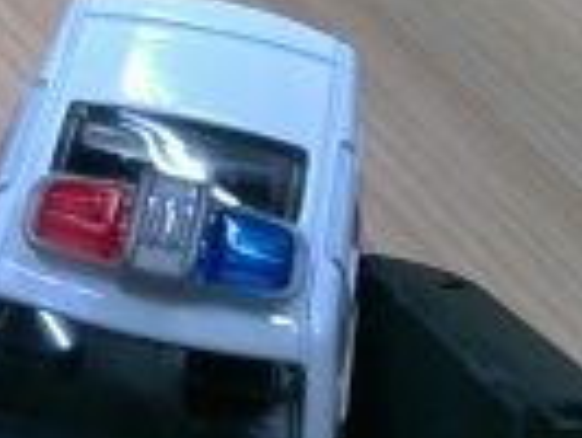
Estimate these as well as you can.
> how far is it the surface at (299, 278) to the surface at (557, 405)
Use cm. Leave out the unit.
2.2
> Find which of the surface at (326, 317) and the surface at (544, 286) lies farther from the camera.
surface at (544, 286)
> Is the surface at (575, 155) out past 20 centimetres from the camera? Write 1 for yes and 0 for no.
0
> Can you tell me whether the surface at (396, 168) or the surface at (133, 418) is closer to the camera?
surface at (133, 418)
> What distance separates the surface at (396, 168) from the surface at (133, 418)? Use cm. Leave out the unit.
7.1
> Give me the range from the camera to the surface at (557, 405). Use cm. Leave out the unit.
7.2
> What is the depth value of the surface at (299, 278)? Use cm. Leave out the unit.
8.2
